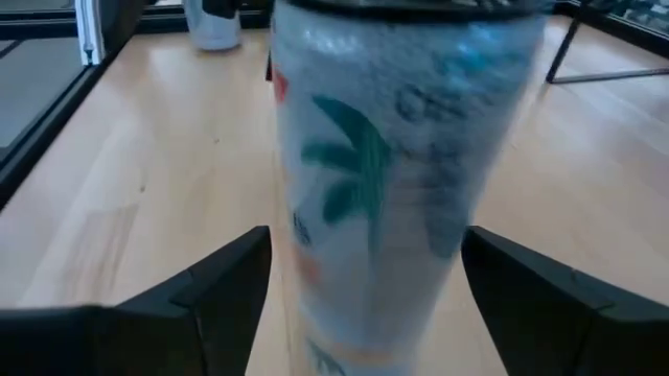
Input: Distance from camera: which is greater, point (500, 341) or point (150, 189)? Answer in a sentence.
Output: Point (150, 189) is farther.
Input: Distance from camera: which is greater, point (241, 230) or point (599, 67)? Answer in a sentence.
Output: Point (599, 67) is farther.
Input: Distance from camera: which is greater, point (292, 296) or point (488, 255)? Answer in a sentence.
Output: Point (292, 296) is farther.
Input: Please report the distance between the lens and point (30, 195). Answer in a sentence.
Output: Its depth is about 247 millimetres.
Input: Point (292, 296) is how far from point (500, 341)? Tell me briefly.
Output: 119 millimetres
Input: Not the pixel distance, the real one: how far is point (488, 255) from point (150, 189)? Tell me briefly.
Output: Best guess: 240 millimetres.
